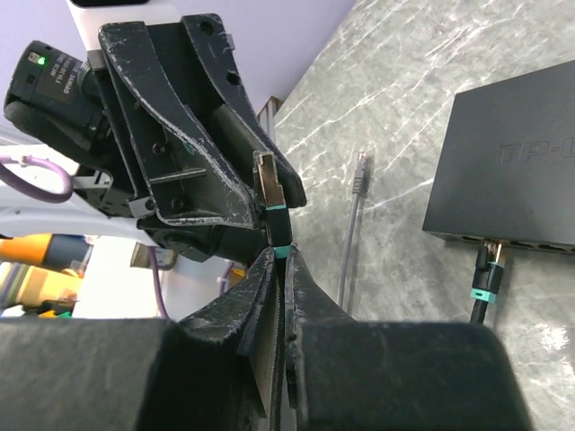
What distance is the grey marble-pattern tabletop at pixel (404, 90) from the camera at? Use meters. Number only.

0.332

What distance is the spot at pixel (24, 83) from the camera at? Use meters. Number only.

0.219

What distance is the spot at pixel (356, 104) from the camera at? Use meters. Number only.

0.397

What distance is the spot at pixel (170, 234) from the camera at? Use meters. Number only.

0.385

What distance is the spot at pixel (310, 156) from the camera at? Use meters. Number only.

0.450

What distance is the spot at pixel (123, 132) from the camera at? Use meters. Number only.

0.190

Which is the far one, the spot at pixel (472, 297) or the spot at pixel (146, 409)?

spot at pixel (472, 297)

